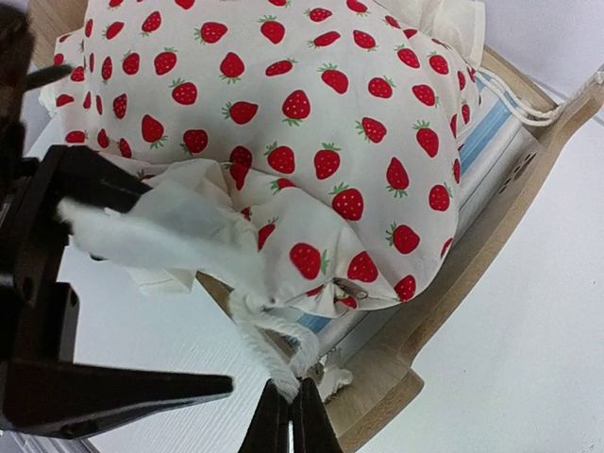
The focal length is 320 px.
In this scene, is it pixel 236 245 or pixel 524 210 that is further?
pixel 524 210

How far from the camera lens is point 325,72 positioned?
177mm

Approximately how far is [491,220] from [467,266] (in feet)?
0.213

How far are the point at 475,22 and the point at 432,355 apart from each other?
0.339m

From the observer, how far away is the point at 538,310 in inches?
10.13

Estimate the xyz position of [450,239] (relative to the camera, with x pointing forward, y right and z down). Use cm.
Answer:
(18.0, 9.3, 0.7)

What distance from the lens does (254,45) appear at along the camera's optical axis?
0.185 m

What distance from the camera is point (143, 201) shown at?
0.432 feet

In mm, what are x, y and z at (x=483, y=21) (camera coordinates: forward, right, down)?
(256, 200, -218)

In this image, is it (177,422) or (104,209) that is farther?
(177,422)

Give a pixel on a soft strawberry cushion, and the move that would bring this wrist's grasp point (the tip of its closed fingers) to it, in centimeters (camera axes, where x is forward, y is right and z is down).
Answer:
(283, 113), offset (8.4, -0.6, -11.7)

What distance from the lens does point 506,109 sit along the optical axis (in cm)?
26.6

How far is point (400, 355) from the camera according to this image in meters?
0.173

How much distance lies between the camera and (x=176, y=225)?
0.451ft

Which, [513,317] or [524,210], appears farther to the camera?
[513,317]

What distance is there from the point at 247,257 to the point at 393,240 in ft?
0.256

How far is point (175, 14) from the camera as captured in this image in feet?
0.594

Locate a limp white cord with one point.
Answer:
(269, 335)

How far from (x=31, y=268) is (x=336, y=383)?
0.197 metres
